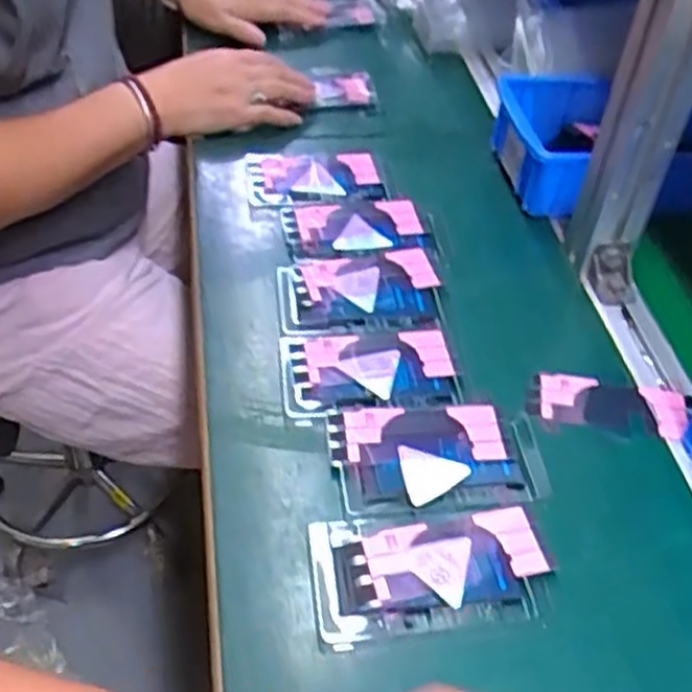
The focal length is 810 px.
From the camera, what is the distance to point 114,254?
844 mm

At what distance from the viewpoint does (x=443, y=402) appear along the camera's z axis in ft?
1.759

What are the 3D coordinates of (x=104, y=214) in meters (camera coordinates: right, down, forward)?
(-0.236, -0.127, 0.799)

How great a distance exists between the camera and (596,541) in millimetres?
471

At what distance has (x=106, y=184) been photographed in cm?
77.7

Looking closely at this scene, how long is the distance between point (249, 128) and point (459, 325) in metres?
0.302

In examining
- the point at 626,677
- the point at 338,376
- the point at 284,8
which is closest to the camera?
the point at 626,677

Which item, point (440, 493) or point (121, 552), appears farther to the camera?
point (121, 552)

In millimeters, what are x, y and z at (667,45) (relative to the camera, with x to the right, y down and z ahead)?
(206, -192, 526)

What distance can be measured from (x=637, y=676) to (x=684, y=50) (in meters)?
0.386

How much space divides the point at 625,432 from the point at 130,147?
0.478m

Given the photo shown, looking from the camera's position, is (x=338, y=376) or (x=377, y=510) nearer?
(x=377, y=510)

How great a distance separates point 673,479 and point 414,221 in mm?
288

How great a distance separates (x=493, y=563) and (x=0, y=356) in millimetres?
558

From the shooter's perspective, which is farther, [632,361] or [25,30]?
[25,30]

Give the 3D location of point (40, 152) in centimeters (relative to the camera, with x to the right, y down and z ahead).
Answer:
(-25.2, -15.9, 67.9)

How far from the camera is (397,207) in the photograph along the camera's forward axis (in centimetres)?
67.9

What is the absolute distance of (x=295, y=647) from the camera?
41.4 centimetres

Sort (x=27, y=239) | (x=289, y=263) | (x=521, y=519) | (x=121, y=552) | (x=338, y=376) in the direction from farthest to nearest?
(x=121, y=552)
(x=27, y=239)
(x=289, y=263)
(x=338, y=376)
(x=521, y=519)

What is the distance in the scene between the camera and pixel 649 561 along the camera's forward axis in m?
0.467

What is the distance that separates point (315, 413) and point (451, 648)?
0.579ft

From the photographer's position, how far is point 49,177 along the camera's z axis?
0.699 metres

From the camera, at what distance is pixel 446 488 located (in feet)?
1.588
